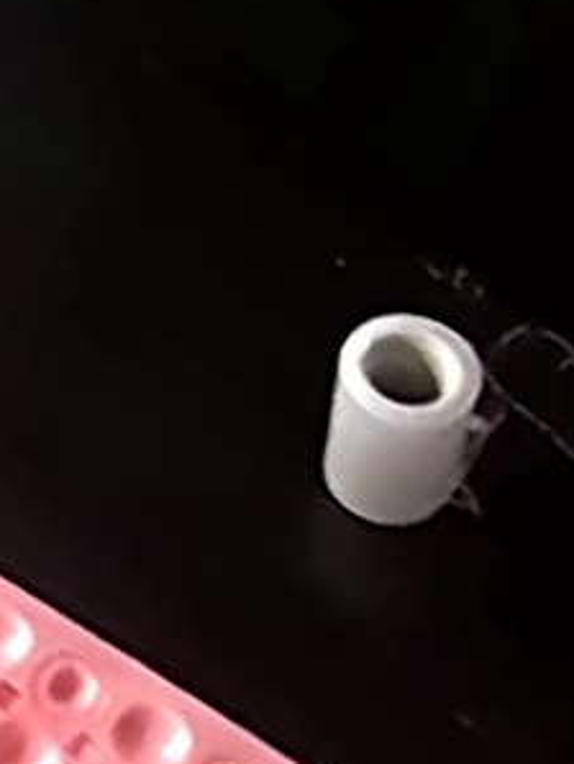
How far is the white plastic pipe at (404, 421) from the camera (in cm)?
62.2
